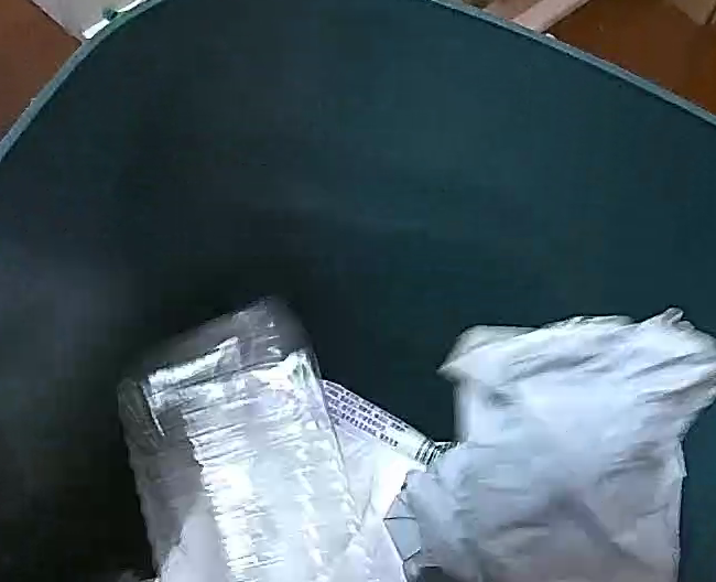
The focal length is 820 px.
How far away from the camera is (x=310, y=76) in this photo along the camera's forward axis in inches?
8.88

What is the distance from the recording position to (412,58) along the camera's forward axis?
0.216 metres

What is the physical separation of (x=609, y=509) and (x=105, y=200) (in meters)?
0.146

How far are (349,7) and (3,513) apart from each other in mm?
161

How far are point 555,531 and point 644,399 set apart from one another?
1.11 inches

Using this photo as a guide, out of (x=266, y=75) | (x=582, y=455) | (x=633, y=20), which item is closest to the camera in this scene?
(x=582, y=455)

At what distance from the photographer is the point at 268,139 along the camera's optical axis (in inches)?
9.61

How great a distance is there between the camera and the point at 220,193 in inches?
9.93

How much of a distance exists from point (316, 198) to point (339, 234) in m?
0.019

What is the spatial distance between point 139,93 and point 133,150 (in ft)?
0.056

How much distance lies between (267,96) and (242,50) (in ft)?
0.064

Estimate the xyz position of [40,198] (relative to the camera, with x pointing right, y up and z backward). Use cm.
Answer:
(-7.3, 2.3, -18.1)

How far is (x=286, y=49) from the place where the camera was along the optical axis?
21.7 cm

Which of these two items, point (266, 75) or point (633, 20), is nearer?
point (266, 75)

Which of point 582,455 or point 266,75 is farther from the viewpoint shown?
point 266,75

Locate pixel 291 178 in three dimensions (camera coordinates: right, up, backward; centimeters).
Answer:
(-2.1, 3.6, -26.1)

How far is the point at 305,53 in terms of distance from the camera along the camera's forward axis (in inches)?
8.63

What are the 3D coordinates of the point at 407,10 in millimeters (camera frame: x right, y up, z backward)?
(13, 72, -203)

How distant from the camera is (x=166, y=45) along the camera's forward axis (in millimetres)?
197

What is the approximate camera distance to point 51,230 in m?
0.191

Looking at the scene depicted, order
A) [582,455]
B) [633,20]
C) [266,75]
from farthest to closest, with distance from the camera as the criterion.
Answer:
[633,20]
[266,75]
[582,455]

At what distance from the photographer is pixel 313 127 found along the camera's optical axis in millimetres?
243

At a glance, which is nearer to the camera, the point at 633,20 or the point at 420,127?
the point at 420,127
